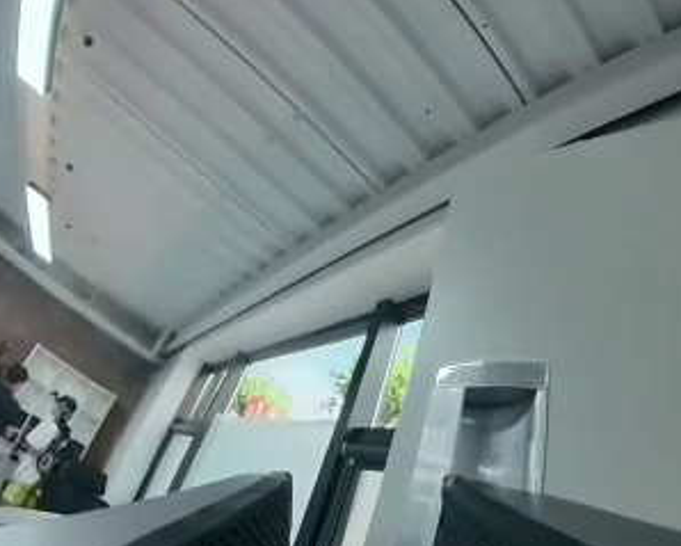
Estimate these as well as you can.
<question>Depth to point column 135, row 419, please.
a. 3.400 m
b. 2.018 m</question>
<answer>a. 3.400 m</answer>
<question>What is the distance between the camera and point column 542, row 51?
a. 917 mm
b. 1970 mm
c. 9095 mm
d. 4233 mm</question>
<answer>a. 917 mm</answer>
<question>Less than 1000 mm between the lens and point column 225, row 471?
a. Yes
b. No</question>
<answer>b. No</answer>
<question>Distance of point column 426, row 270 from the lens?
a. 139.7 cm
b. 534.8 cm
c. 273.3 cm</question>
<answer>a. 139.7 cm</answer>
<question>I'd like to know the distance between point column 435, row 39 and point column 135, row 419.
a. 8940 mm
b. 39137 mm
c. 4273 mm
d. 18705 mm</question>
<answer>c. 4273 mm</answer>
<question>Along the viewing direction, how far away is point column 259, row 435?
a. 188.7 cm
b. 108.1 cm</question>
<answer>a. 188.7 cm</answer>
